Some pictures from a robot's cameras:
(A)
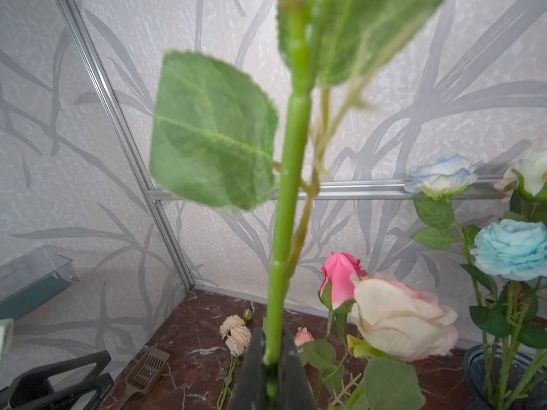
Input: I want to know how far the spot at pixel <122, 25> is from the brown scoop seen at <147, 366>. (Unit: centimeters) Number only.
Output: 86.2
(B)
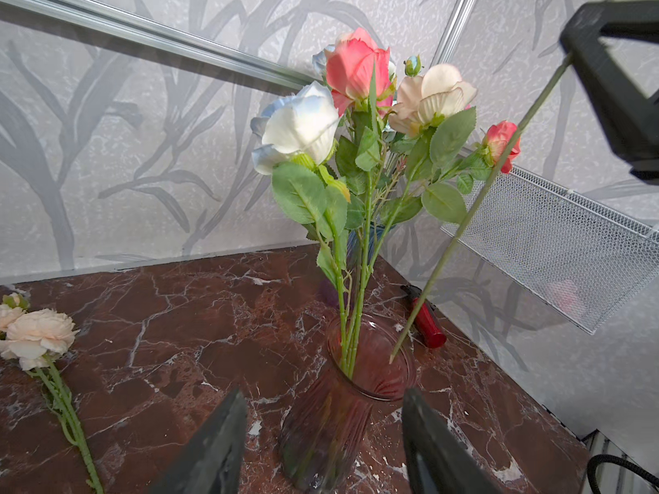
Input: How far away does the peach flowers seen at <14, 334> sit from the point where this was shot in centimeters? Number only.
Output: 34.0
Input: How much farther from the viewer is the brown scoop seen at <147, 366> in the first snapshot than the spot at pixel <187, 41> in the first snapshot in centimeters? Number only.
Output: 12.7
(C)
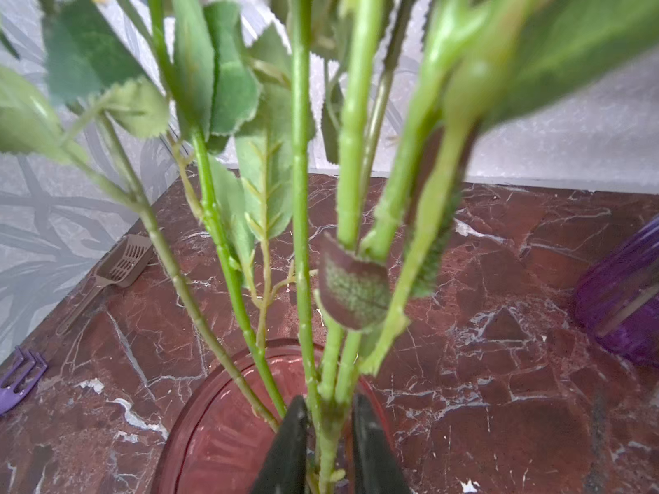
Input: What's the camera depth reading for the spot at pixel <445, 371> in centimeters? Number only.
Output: 31.1
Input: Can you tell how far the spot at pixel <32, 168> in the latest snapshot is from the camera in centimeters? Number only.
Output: 51.1
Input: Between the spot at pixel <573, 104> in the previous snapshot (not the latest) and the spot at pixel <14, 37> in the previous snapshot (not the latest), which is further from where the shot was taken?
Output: spot at pixel <573, 104> in the previous snapshot (not the latest)
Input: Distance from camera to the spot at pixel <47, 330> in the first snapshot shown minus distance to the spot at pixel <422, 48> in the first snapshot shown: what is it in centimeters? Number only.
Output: 18.5
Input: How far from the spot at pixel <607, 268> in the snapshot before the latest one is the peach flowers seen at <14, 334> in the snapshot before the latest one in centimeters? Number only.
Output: 95.4
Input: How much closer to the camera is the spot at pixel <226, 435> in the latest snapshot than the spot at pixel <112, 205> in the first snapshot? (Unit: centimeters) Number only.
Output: 57.2
